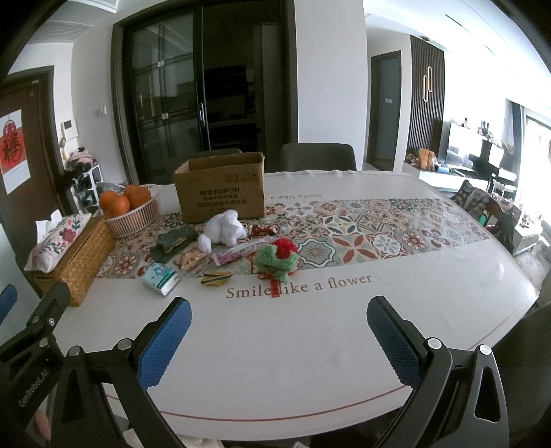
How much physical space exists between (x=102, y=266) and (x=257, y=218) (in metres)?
0.46

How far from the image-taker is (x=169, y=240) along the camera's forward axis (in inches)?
17.91

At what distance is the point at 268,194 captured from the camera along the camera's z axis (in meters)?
0.70

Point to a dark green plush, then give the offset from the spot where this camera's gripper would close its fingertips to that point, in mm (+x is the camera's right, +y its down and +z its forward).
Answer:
(172,243), offset (-245, -22, 318)

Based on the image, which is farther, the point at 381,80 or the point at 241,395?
the point at 381,80

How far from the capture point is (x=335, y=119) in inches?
58.19

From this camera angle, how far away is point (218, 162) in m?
0.60

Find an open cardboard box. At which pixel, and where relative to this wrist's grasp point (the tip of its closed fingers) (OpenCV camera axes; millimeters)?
[220,186], offset (-144, -162, 376)

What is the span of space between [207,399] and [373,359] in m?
0.24

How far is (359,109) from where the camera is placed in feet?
4.70

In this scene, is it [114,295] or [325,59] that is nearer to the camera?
[114,295]

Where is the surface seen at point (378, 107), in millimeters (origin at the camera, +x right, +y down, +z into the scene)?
(1710, -2228, 2852)

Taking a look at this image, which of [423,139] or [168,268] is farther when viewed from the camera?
[423,139]

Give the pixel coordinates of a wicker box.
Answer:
(78,257)

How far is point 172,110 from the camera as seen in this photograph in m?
1.38

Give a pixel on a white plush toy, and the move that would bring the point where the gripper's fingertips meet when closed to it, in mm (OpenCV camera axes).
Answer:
(224,229), offset (-121, -53, 329)

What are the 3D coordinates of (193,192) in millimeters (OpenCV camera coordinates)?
(-220, -114, 507)

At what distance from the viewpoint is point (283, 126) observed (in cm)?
167.1

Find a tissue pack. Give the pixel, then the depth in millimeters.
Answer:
[160,277], 357 millimeters

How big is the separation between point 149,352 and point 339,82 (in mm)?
1837

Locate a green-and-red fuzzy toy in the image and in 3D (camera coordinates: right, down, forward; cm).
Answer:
[279, 258], at (0.1, 3.7, 35.9)

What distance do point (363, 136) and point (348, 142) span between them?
0.16 metres

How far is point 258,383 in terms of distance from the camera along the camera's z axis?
23.5 centimetres
